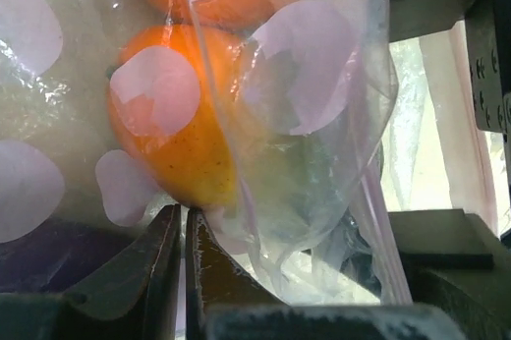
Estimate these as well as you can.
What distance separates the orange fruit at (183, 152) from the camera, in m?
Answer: 0.122 metres
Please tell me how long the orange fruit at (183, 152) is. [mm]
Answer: 51 millimetres
